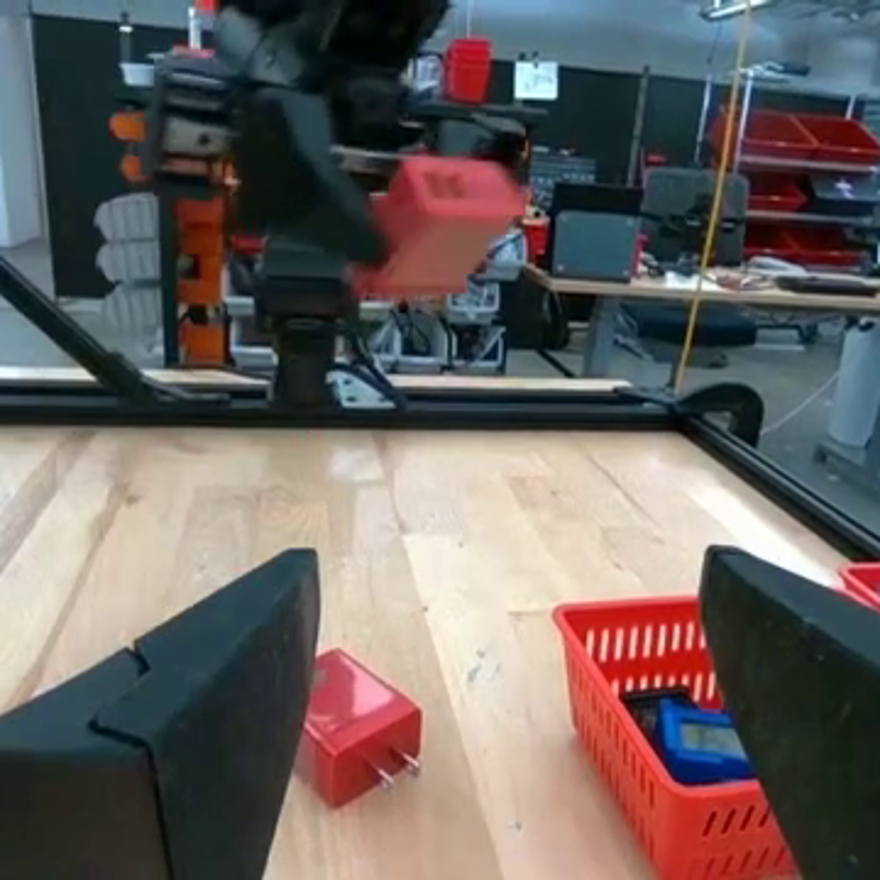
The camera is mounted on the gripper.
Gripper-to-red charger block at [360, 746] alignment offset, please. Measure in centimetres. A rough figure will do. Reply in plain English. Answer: The offset is 4 cm to the left and 16 cm down.
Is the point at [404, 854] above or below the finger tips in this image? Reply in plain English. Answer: In the image, the point at [404, 854] is below the finger tips.
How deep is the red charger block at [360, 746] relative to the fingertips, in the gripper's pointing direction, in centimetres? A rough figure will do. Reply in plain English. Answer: About 15 cm.
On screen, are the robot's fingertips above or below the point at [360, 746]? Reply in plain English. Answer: The robot's fingertips appear above the point at [360, 746] in the camera image.
